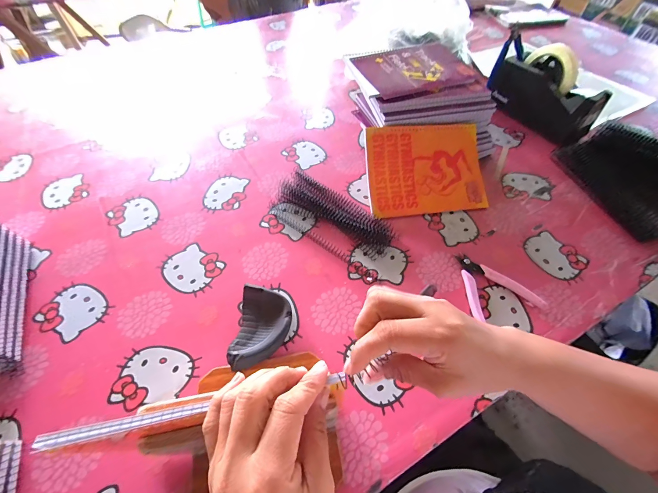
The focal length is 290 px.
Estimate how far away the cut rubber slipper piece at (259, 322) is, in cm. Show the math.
Edge pixels: (261, 286), (238, 371)
Real span ≈ 10.9 cm
Span in pixels = √((261 - 238)² + (371 - 286)²) = 88 px
Distance from the camera = focal length · real span / span in pixels = 290 · 10.9 / 88 = 35.9 cm
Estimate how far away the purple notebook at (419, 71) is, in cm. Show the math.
Edge pixels: (345, 60), (477, 77)
Real span ≈ 24.7 cm
Span in pixels = √((477 - 345)² + (77 - 60)²) = 133 px
Distance from the camera = focal length · real span / span in pixels = 290 · 24.7 / 133 = 53.9 cm
